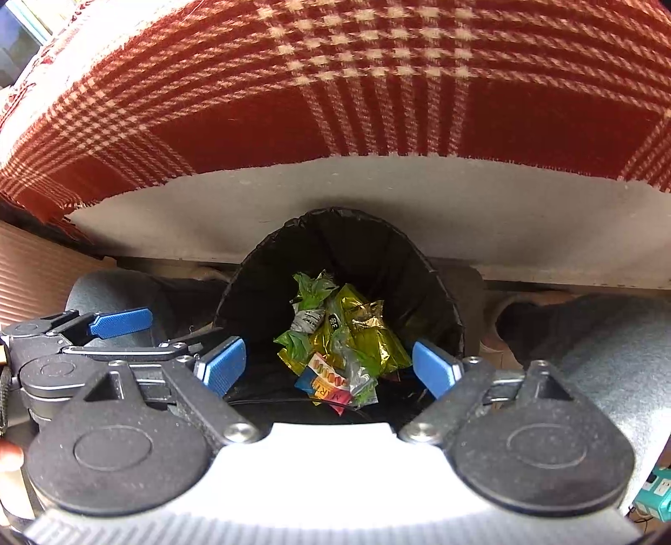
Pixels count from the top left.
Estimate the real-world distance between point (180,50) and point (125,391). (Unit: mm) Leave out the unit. 154
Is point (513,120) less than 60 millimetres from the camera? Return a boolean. false
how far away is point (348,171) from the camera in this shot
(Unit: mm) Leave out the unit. 303
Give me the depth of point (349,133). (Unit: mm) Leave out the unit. 180
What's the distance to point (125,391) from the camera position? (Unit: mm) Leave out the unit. 62
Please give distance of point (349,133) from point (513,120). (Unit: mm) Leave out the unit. 99
